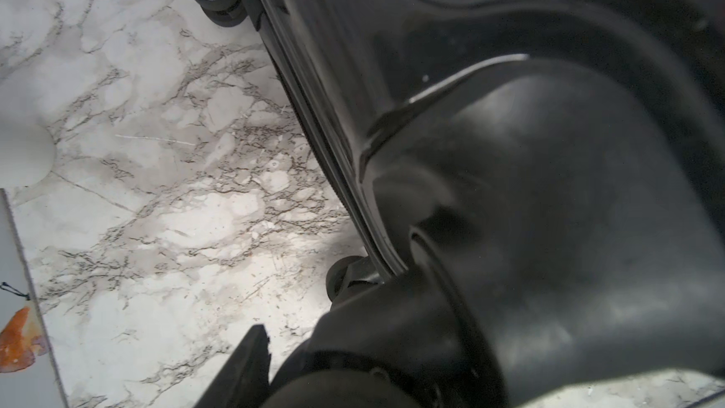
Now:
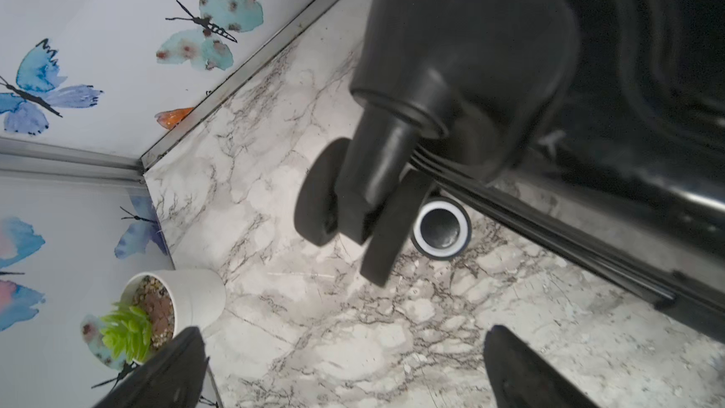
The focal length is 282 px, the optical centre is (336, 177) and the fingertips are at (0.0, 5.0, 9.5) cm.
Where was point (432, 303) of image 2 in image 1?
[288, 175]
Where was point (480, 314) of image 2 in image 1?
[327, 186]
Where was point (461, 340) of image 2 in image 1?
[308, 209]
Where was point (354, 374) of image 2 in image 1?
[199, 241]
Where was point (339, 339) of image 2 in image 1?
[189, 207]
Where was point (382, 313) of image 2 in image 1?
[239, 183]
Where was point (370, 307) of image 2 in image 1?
[228, 177]
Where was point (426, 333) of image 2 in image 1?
[278, 202]
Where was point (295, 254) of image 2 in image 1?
[153, 117]
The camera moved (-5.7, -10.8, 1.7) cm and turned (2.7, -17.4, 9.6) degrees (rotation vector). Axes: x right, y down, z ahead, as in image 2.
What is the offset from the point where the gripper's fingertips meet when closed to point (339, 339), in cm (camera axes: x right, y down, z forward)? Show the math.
Same point in image 1: (189, 207)
Lens distortion: small, but non-square pixels can throw off triangulation
Estimated depth: about 31.9 cm
Right of the camera: about 0.3 cm
Down from the camera: about 17.1 cm
Offset = (right, down, depth) - fingertips = (0.3, 17.1, 31.9) - (0.0, 5.0, 9.5) = (0.3, 12.1, 22.4) cm
Between the fingers? no
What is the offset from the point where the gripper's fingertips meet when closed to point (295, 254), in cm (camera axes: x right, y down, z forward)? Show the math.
Same point in image 1: (153, 117)
Lens distortion: small, but non-square pixels can throw off triangulation
Estimated depth: about 34.5 cm
Right of the camera: about -5.0 cm
Down from the camera: about 8.8 cm
Offset = (right, down, depth) - fingertips = (-5.0, 8.8, 34.5) - (0.0, 5.0, 9.5) = (-5.0, 3.8, 25.0) cm
Between the fingers? no
